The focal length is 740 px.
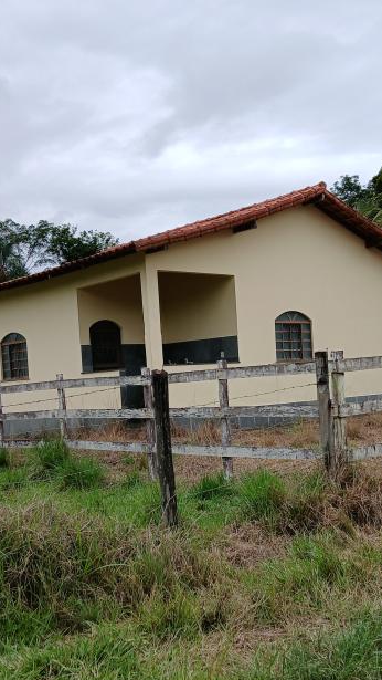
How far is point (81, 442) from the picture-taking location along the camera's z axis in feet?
31.9

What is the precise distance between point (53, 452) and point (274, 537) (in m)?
4.49

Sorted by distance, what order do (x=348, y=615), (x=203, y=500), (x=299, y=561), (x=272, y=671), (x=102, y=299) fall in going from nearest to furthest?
(x=272, y=671) < (x=348, y=615) < (x=299, y=561) < (x=203, y=500) < (x=102, y=299)

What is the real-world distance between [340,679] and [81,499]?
4421 mm

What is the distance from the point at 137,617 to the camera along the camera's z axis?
4.11 meters

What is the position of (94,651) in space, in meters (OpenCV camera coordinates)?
(-0.49, 1.57, 3.62)

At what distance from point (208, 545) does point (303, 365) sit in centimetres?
278

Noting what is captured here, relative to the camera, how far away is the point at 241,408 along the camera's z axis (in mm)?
7974

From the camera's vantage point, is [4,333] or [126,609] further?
[4,333]

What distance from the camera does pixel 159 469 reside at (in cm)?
565

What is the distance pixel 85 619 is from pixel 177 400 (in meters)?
9.45

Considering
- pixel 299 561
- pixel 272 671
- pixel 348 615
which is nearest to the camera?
pixel 272 671

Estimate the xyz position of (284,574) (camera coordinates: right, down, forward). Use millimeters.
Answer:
(601, 1507, 4672)

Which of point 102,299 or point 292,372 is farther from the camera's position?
point 102,299

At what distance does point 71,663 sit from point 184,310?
12522mm

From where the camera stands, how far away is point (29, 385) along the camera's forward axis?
454 inches

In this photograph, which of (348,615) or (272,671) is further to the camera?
(348,615)

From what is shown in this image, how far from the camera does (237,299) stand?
48.2ft

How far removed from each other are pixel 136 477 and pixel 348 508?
313 centimetres

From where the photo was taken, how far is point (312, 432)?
36.4 ft

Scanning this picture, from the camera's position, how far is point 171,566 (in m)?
4.58

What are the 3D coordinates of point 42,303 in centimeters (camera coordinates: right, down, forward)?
(-329, -80, 1639)

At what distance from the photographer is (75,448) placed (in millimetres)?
10232
